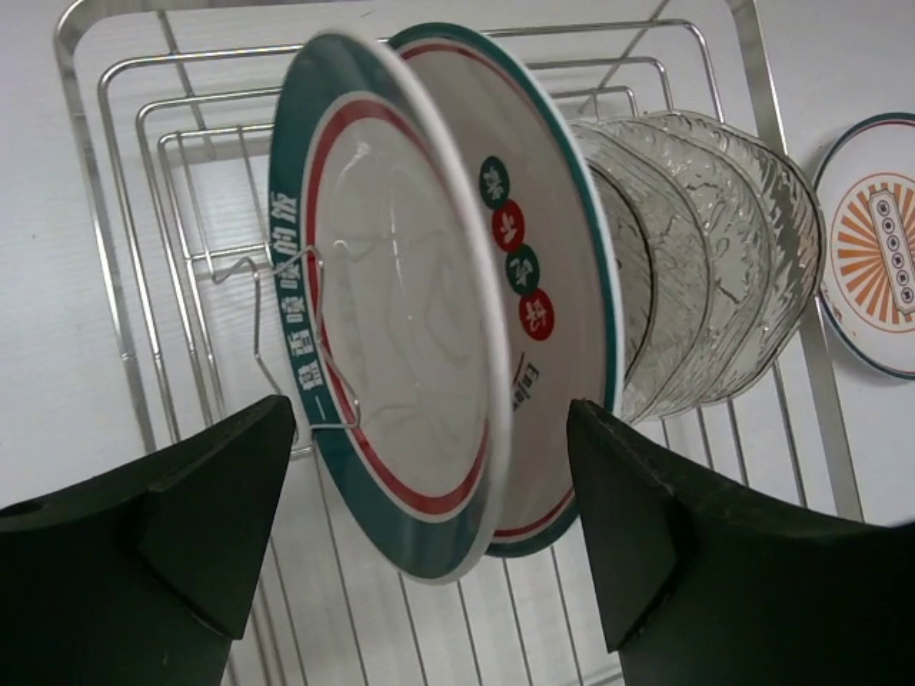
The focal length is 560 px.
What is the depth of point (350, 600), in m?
0.318
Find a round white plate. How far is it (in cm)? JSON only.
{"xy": [865, 177], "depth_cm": 42.5}
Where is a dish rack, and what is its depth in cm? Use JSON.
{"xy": [195, 99], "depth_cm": 27.9}
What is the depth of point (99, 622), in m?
0.070
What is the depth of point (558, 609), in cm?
35.1
